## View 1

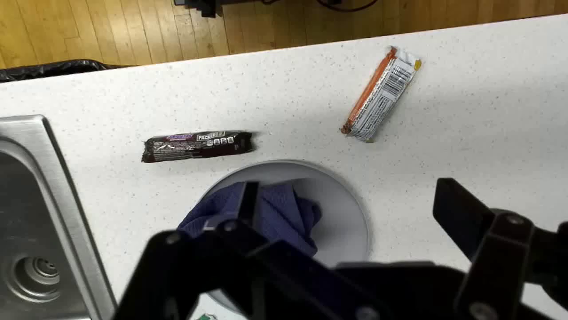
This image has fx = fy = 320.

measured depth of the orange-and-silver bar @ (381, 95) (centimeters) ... 39.3
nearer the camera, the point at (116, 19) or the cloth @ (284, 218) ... cloth @ (284, 218)
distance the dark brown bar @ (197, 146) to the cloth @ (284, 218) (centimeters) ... 14.0
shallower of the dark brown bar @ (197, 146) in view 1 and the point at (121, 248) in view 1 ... dark brown bar @ (197, 146) in view 1
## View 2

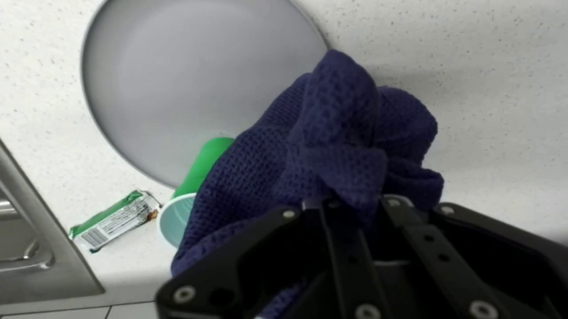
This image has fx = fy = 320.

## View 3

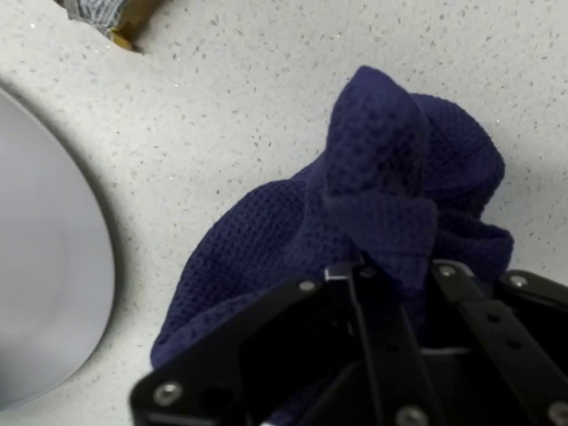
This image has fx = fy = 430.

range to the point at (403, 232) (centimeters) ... 12.7
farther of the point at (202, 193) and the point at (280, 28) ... point at (202, 193)
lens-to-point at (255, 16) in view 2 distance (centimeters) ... 31.4
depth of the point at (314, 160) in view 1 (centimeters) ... 44.5
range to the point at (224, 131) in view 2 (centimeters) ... 38.3
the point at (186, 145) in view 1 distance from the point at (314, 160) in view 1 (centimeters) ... 16.9
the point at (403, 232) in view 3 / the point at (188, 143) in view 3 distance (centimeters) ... 17.8
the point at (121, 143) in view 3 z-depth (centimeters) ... 27.0
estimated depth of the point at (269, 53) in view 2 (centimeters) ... 33.4
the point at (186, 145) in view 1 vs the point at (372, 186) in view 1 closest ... point at (186, 145) in view 1
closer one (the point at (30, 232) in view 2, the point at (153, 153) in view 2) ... point at (153, 153) in view 2
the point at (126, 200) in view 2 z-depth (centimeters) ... 42.7
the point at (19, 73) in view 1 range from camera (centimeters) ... 71.1
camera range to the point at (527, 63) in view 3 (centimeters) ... 25.2
